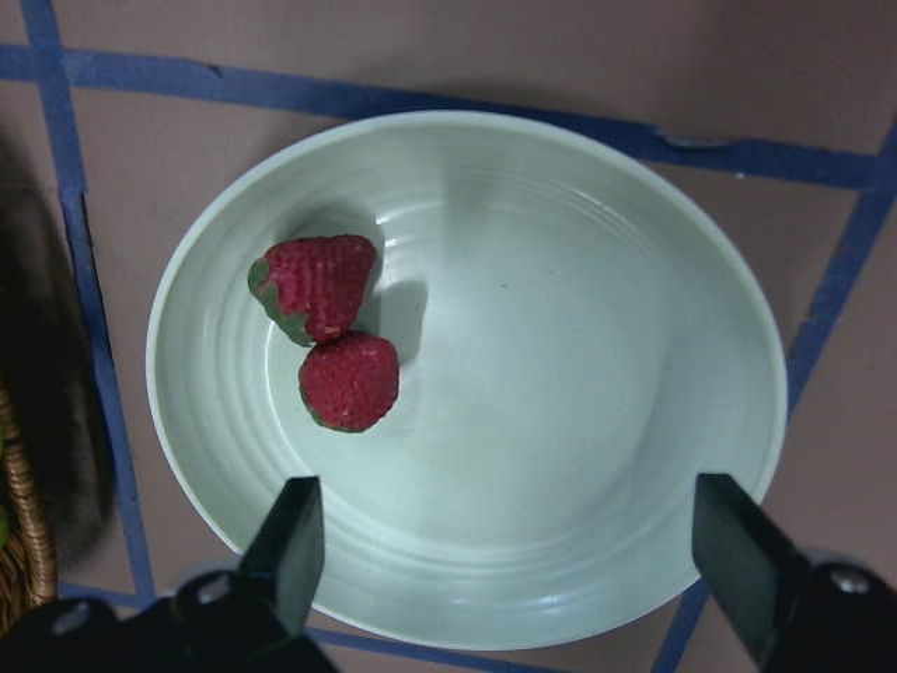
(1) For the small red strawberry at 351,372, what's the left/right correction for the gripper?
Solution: Left 4.5 cm
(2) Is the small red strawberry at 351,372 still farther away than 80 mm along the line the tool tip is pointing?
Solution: No
